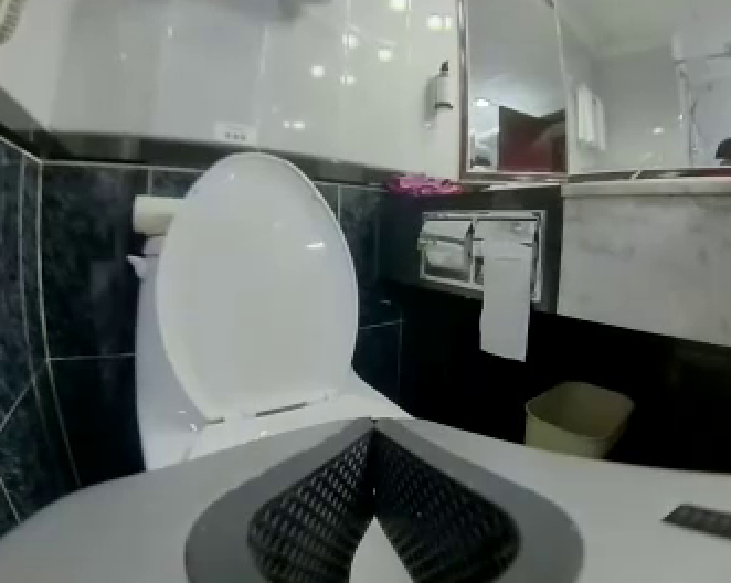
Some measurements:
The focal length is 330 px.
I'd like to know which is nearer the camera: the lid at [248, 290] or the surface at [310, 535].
The surface at [310, 535].
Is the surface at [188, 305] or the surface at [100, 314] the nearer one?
The surface at [188, 305].
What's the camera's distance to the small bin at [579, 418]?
81.2 centimetres.
